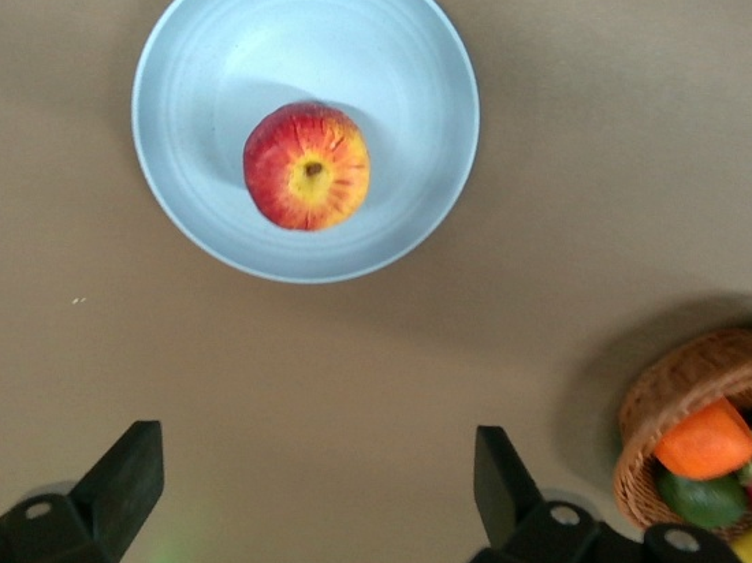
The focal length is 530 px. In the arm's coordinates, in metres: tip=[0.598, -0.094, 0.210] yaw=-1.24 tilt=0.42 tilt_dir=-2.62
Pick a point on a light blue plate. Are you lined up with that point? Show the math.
Light blue plate: at (289, 23)
Spot straight below the gripper: (310, 236)
Offset right in the picture ~ -0.004 m
Offset up in the picture ~ 0.107 m
Picture right, in the arm's axes = (cos(yaw), sin(yaw)) = (cos(-1.24), sin(-1.24)) = (0.325, -0.946)
Picture up, in the arm's axes = (-sin(yaw), cos(yaw)) = (0.946, 0.325)
Move = offset right * picture right + offset up * picture up = -0.004 * (0.325, -0.946) + 0.107 * (0.946, 0.325) = (0.100, 0.039) m
Goal = tip + move = (0.598, -0.094) + (0.100, 0.039) = (0.698, -0.055) m
Length of the move = sqrt(0.100**2 + 0.039**2) = 0.107 m
Lined up (within 0.02 m)? 0.107 >= 0.02, so no
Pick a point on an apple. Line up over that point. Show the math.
Apple: at (304, 155)
Spot straight below the gripper: (310, 236)
Offset right in the picture ~ 0.000 m
Offset up in the picture ~ 0.049 m
Picture right, in the arm's axes = (cos(yaw), sin(yaw)) = (cos(-1.24), sin(-1.24)) = (0.325, -0.946)
Picture up, in the arm's axes = (-sin(yaw), cos(yaw)) = (0.946, 0.325)
Move = offset right * picture right + offset up * picture up = 0.000 * (0.325, -0.946) + 0.049 * (0.946, 0.325) = (0.046, 0.016) m
Goal = tip + move = (0.598, -0.094) + (0.046, 0.016) = (0.644, -0.078) m
Length of the move = sqrt(0.046**2 + 0.016**2) = 0.049 m
Lined up before moving (within 0.02 m)? 0.049 >= 0.02, so no
